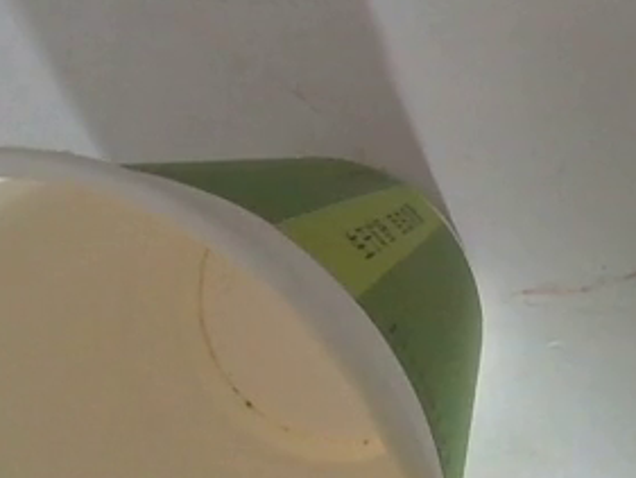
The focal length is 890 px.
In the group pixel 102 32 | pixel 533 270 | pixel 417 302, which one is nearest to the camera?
pixel 417 302

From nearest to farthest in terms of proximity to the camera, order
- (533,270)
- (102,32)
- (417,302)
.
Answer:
(417,302), (533,270), (102,32)

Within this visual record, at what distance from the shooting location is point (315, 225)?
0.11 meters

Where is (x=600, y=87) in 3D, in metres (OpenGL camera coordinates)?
(0.056, 0.030, -0.169)

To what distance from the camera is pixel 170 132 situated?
20.1 centimetres

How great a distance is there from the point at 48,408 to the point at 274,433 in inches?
2.37

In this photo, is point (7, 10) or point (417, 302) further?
point (7, 10)

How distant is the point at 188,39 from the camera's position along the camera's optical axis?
0.20 m

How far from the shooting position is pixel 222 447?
0.611 feet

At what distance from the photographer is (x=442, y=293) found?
14.9 cm

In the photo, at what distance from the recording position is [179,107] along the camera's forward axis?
19.9 cm

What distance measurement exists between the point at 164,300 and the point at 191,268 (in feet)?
0.04

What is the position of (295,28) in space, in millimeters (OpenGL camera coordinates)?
(-4, 44, -187)

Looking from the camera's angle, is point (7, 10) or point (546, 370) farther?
point (7, 10)

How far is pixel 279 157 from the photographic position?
19.3cm

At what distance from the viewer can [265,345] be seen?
19.7 centimetres

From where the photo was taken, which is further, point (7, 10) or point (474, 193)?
point (7, 10)

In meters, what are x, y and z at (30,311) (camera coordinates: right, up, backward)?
(-0.043, -0.011, -0.141)

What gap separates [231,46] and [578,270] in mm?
87

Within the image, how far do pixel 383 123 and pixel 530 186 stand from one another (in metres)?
0.03

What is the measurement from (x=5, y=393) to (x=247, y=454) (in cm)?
6.3

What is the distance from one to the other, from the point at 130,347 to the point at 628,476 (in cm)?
10.5

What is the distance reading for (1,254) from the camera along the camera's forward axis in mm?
128
